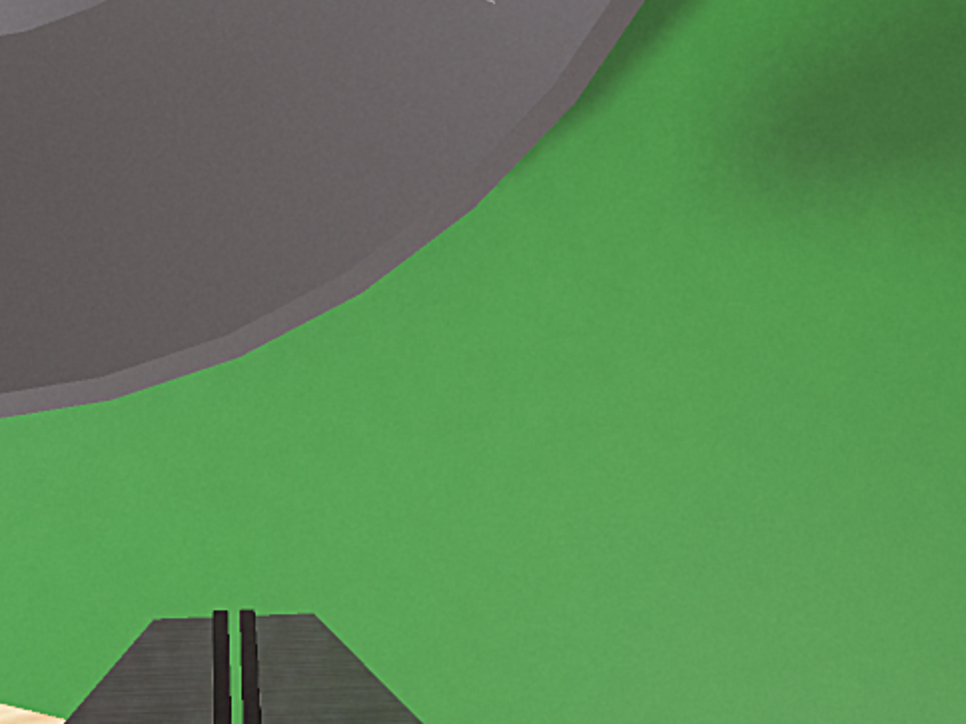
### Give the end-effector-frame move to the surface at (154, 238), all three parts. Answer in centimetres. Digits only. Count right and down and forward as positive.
(-1, -1, 6)

